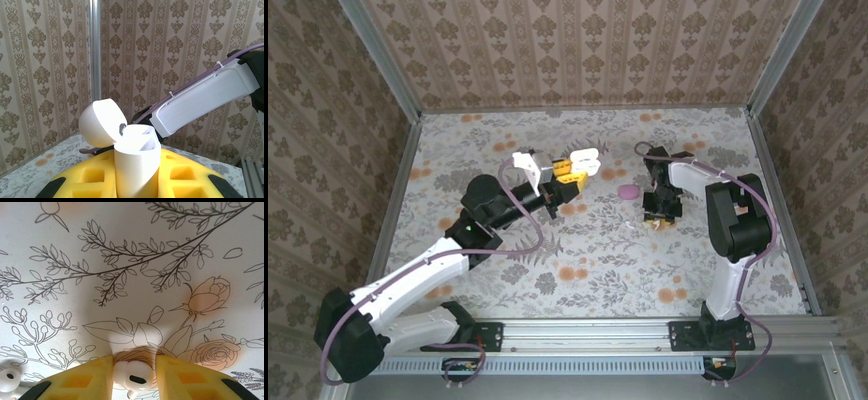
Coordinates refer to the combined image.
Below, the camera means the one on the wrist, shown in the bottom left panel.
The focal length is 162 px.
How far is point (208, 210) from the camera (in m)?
0.06
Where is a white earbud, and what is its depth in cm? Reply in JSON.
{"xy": [140, 372], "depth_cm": 8.5}
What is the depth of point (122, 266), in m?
0.07
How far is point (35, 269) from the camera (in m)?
0.07
